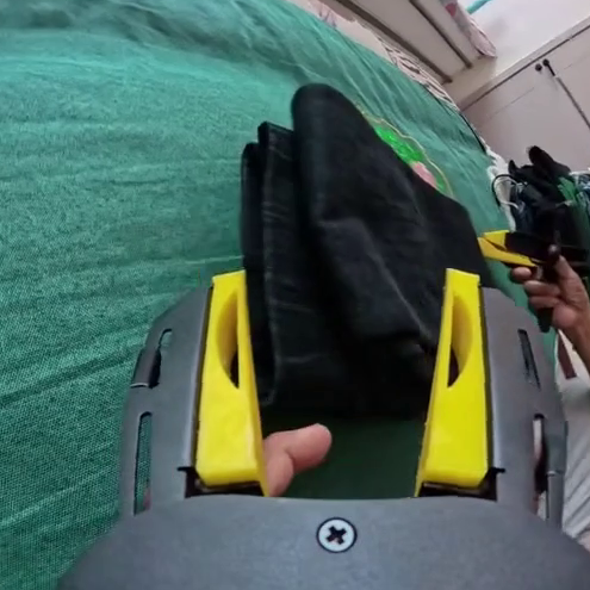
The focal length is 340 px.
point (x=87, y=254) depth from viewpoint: 17.4 cm
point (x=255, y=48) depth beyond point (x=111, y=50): 13.9 cm
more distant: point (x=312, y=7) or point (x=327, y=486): point (x=312, y=7)
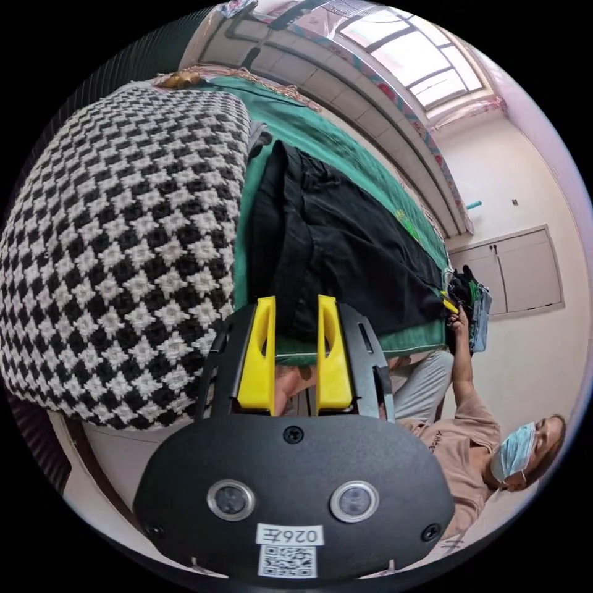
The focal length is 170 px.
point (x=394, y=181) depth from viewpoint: 72.2 cm
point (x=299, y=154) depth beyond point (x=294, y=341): 5.7 cm
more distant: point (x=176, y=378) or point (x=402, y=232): point (x=402, y=232)
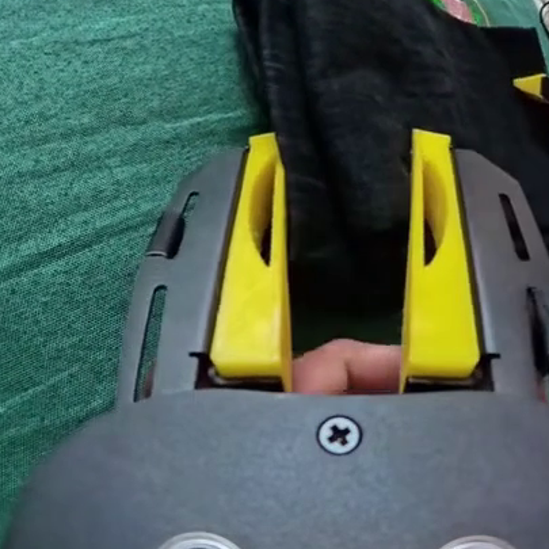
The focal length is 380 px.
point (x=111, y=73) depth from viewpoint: 18.7 cm
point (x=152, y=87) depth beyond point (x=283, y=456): 14.2 cm
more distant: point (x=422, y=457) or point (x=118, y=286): point (x=118, y=286)
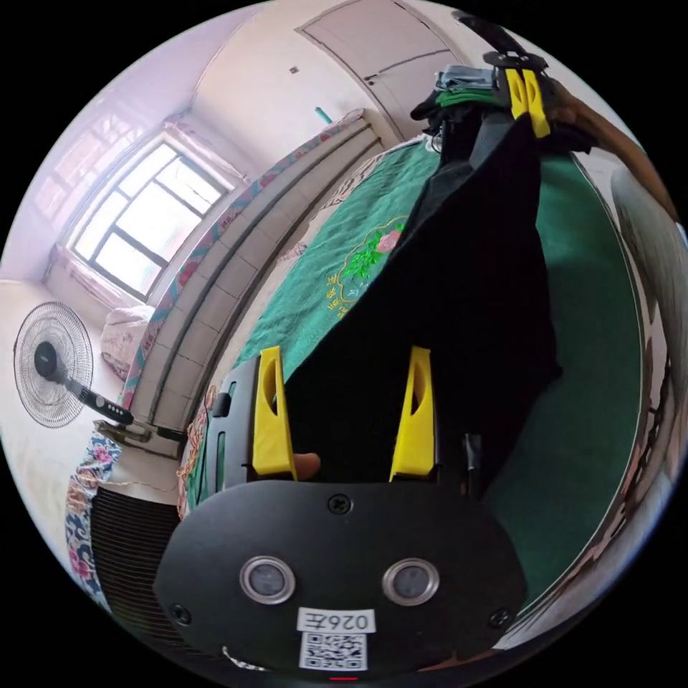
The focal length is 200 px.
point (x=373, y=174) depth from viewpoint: 74.7 cm
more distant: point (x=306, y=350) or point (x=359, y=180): point (x=359, y=180)
